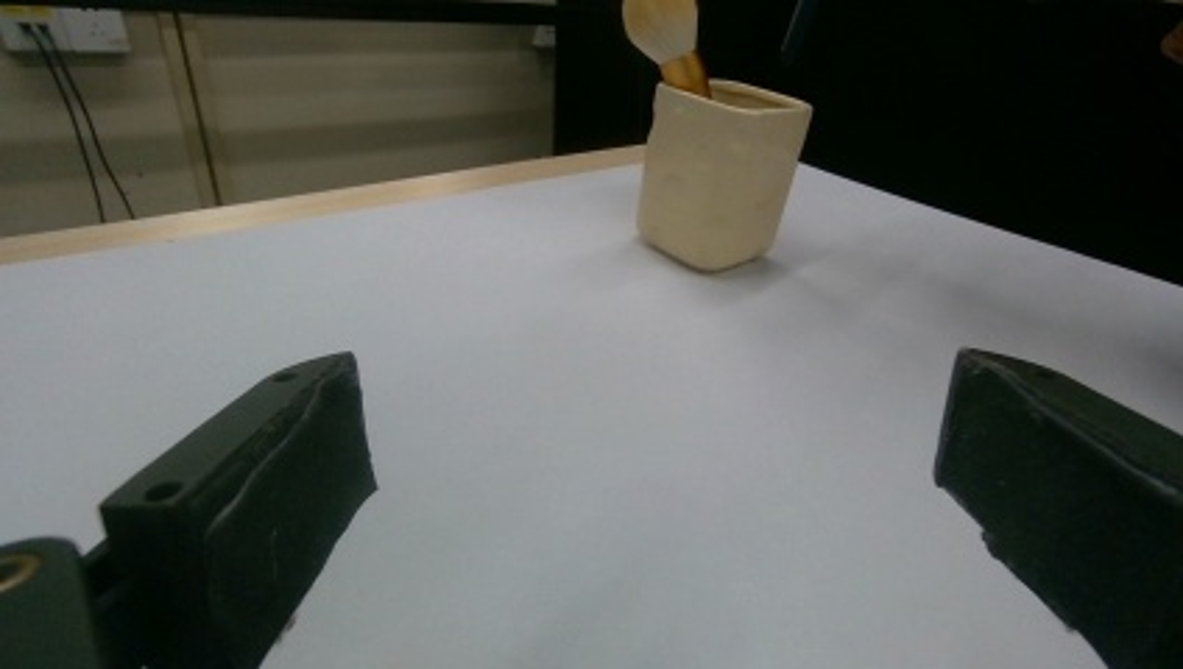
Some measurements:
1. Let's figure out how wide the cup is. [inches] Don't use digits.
Four inches
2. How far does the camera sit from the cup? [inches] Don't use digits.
Fourteen inches
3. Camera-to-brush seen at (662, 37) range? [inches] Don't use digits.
Fourteen inches
